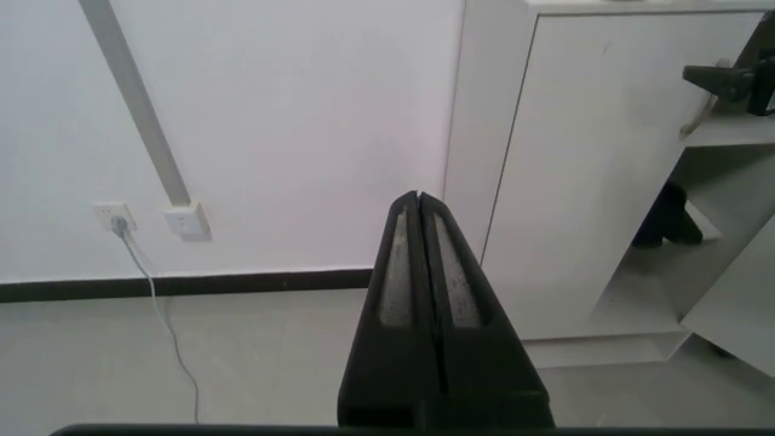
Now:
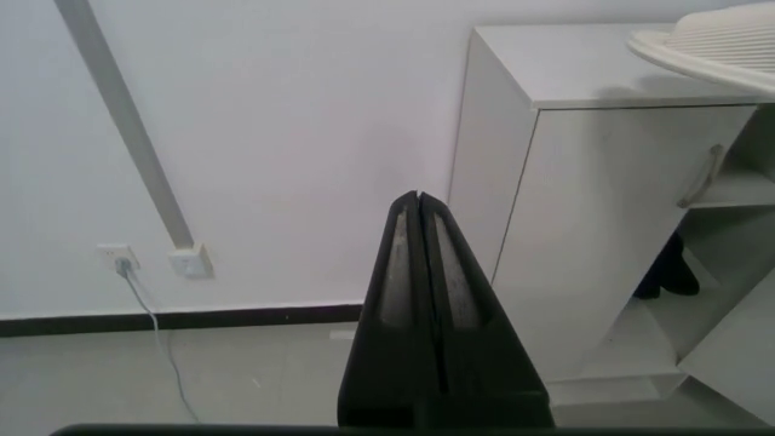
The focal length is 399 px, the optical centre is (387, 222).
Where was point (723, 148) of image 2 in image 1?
[728, 62]
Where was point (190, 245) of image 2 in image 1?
[187, 202]
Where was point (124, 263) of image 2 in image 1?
[120, 222]
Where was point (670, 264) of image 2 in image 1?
[671, 213]
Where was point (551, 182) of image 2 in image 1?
[552, 100]
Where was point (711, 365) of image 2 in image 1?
[713, 319]
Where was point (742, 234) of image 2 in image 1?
[745, 181]
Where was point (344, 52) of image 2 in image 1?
out of view
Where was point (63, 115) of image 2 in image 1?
[56, 59]
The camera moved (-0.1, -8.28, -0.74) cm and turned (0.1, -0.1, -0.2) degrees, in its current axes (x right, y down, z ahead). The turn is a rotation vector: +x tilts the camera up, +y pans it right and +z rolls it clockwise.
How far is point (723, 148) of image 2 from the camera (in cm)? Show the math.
Same point in image 1: (728, 62)
Lens distortion: small
Corrected for the turn = (728, 62) rotated by (-0.1, 0.1, 0.2) degrees = (730, 64)
Parallax in y = 64 − 148 = -84 px
Pixels from centre = 64 − 222 = -158 px
Depth = (focal length × move down − pixels from centre × move ahead) ÷ parallax = (399 × (-8.28) − (-158) × (-0.74)) ÷ (-84) = (-3303.72 − 116.92) ÷ (-84) = -3420.64 ÷ (-84) = 40.7 cm
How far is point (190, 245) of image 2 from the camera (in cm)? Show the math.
Same point in image 1: (187, 202)
Lens distortion: small
Corrected for the turn = (187, 202) rotated by (-0.1, 0.1, 0.2) degrees = (188, 202)
Parallax in y = 202 − 245 = -43 px
Pixels from centre = 202 − 222 = -20 px
Depth = (focal length × move down − pixels from centre × move ahead) ÷ parallax = (399 × (-8.28) − (-20) × (-0.74)) ÷ (-43) = (-3303.72 − 14.8) ÷ (-43) = -3318.52 ÷ (-43) = 77.2 cm
